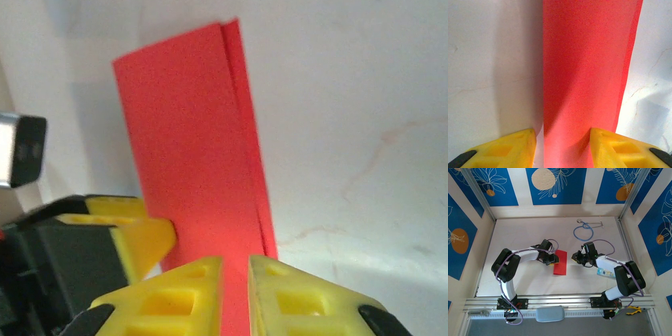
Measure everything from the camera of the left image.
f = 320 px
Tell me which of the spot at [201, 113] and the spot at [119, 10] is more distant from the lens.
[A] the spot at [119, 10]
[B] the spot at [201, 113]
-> [A] the spot at [119, 10]
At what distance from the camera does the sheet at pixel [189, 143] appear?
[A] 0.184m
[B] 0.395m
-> [A] 0.184m
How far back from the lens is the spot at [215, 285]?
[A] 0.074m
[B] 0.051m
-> [A] 0.074m
